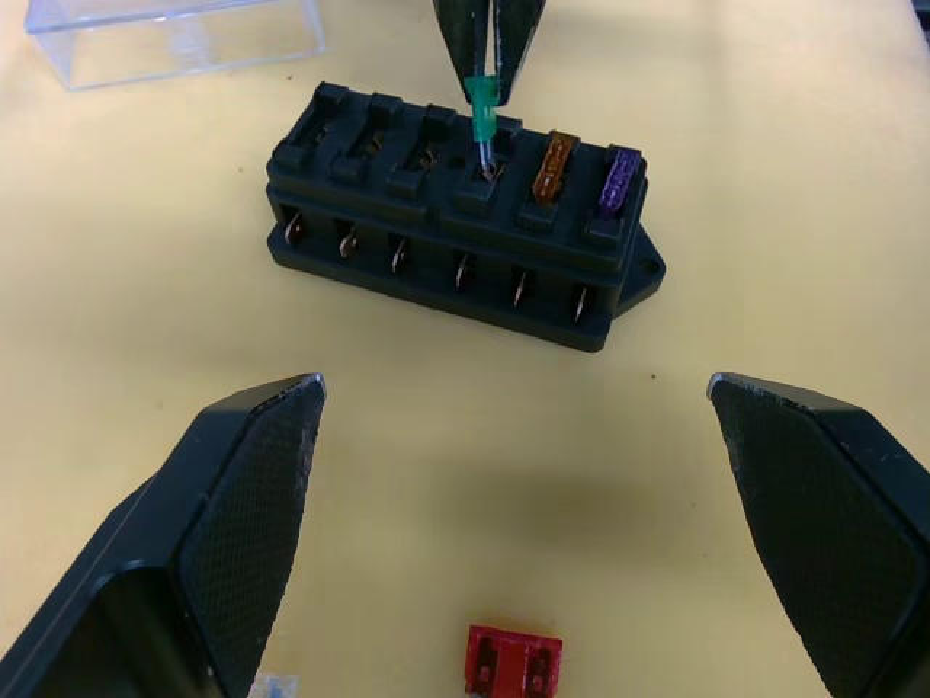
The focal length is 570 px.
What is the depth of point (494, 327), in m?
0.151
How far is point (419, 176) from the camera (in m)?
0.134
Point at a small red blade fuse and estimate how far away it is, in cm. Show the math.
Pixel: (509, 665)
Endpoints: (467, 660), (558, 670)
Span in pixels = sqrt((558 - 467)**2 + (670 - 660)**2) = 92 px
True span ~ 1.7 cm
Depth = focal length * true span / span in pixels = 570 * 1.7 / 92 = 10.5 cm
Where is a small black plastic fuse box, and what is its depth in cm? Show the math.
Pixel: (385, 204)
Endpoints: (271, 158), (662, 265)
Span in pixels = sqrt((662 - 271)**2 + (265 - 158)**2) = 405 px
True span ~ 10.1 cm
Depth = focal length * true span / span in pixels = 570 * 10.1 / 405 = 14.2 cm
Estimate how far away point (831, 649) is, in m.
0.069
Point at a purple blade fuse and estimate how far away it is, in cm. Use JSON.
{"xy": [628, 159], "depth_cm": 13.1}
